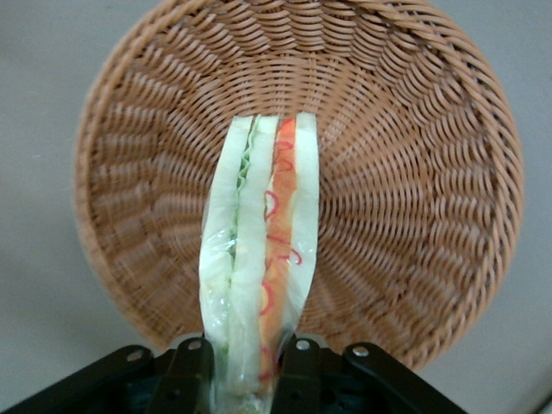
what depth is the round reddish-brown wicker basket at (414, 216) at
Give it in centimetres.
24.7 centimetres

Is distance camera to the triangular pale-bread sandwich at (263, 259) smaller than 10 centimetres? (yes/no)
no

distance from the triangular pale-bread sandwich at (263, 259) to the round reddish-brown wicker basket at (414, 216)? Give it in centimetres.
14.3 centimetres

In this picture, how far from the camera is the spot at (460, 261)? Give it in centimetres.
22.4 centimetres

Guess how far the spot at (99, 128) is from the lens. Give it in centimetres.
22.0 centimetres

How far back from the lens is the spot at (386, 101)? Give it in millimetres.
232 millimetres

